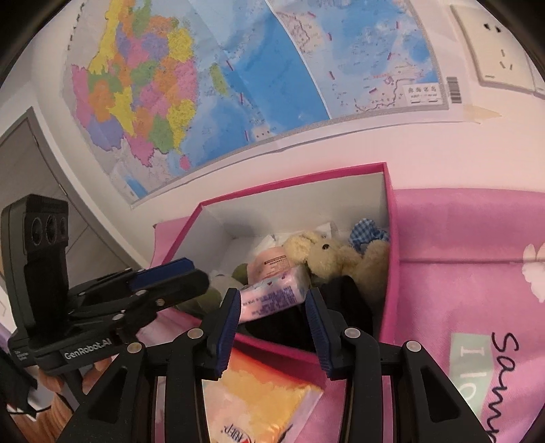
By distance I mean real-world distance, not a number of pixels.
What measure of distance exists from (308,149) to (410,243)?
0.537ft

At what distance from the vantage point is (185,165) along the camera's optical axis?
35.1 cm

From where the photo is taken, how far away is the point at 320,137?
0.707ft

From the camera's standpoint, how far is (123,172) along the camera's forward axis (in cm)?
48.8

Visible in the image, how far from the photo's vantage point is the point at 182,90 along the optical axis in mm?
224

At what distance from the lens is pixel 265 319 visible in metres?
0.165

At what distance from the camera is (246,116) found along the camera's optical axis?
23.0cm

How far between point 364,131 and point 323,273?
15.4 cm

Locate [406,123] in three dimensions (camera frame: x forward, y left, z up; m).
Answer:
(0.155, -0.133, 0.117)

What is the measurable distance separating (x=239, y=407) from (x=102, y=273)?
1.462m

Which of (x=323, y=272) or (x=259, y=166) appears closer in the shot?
(x=323, y=272)

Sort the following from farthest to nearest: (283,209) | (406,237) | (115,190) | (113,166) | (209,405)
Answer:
(115,190)
(113,166)
(283,209)
(406,237)
(209,405)

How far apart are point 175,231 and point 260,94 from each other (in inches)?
16.64

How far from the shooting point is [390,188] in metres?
0.149

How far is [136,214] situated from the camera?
0.698 m

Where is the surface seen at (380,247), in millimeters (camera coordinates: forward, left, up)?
(132, -74, -5)

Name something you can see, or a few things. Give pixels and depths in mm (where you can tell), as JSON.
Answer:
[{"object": "beige teddy bear", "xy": [327, 256], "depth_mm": 172}, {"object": "pink cloth", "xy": [460, 273]}]

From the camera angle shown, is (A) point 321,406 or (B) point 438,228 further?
(B) point 438,228
